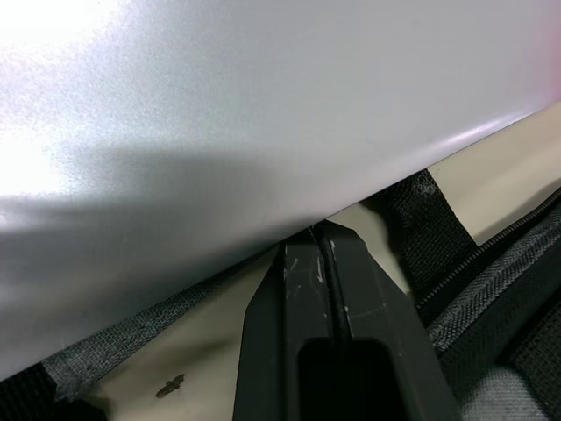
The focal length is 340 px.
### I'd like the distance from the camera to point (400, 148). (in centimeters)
8.8

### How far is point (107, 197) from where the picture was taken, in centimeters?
6.8

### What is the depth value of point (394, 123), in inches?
3.4

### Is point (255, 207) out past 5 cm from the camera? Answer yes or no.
Yes.

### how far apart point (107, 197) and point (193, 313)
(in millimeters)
38

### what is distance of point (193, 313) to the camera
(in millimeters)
90

